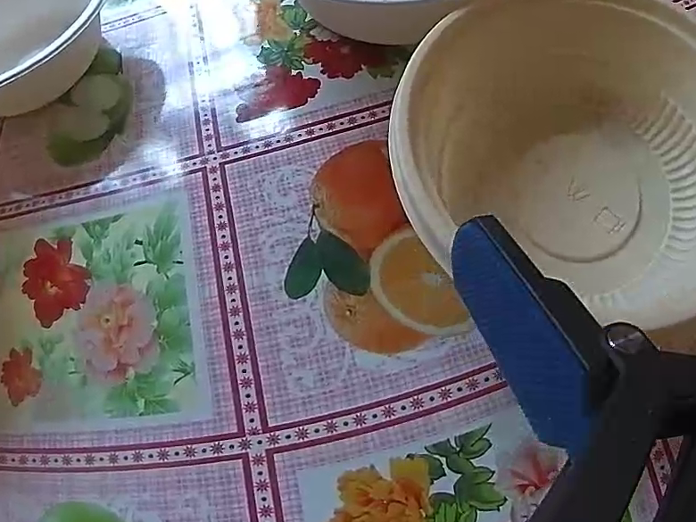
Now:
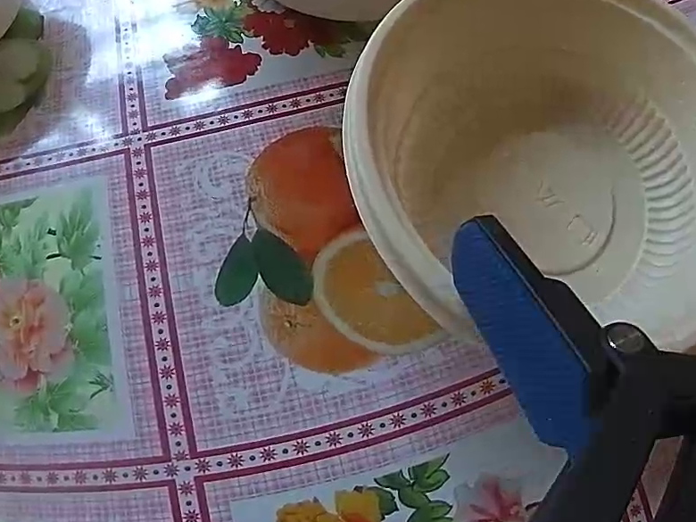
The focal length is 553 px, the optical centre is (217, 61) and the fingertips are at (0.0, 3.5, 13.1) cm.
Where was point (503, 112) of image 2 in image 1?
[535, 119]
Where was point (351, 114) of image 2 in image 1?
[395, 128]
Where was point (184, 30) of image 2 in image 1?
[250, 61]
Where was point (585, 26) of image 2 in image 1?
[609, 34]
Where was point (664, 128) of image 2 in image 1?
[685, 123]
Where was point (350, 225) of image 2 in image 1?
[401, 225]
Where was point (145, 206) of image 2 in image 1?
[222, 216]
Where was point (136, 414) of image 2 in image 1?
[215, 396]
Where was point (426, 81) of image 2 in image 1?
[463, 95]
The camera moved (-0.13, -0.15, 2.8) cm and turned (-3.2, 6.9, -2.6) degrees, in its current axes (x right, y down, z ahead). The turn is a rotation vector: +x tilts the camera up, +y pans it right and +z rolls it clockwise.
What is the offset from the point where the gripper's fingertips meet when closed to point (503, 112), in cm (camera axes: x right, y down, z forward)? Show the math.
Same point in image 1: (535, 119)
Lens distortion: too large to triangulate
Depth by eye ≈ 18.8 cm
Right of the camera ≈ 10.8 cm
Down from the camera ≈ 1.9 cm
From the fingertips = (right, down, depth) - fingertips = (10.8, 1.9, 18.8) - (0.0, 3.5, 13.1) = (10.8, -1.6, 5.7) cm
Between the fingers? no
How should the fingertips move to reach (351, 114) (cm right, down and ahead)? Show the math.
Same point in image 1: (395, 128)
Lens distortion: too large to triangulate
Depth by eye ≈ 14.6 cm
Right of the camera = (x - centre x) · depth / focal length = (351 - 217) · 14.6 / 553 = 3.5 cm
Down from the camera = (y - centre y) · depth / focal length = (114 - 61) · 14.6 / 553 = 1.4 cm
From the fingertips = (right, down, depth) - fingertips = (3.5, 1.4, 14.6) - (0.0, 3.5, 13.1) = (3.5, -2.1, 1.5) cm
Between the fingers? no
